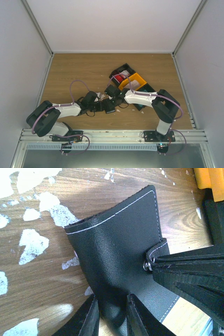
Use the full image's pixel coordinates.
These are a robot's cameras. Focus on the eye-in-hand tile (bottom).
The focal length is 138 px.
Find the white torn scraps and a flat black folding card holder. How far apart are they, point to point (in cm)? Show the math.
White torn scraps: at (33, 243), depth ~ 7.1 cm
Flat black folding card holder: at (115, 245), depth ~ 8.0 cm
Gap in the image plane ~ 4.3 cm
Depth gap = 8.0 - 7.1 = 0.9 cm
Distance = sqrt(gap in the image plane**2 + depth gap**2) = sqrt(4.3**2 + 0.9**2) = 4.4 cm
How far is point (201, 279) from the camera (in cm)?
7.1
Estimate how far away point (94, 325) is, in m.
0.085
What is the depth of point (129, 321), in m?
0.084
